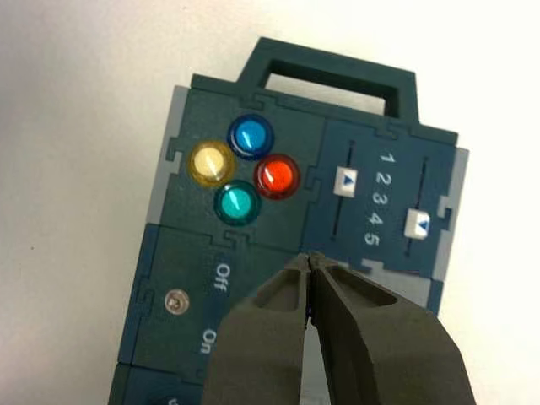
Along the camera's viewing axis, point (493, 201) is 0.34 meters out.
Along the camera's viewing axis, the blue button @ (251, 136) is 0.25 meters out.
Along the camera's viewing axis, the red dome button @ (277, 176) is 0.25 meters out.
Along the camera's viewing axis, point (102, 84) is 0.34 meters out.
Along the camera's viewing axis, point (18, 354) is 0.34 meters out.
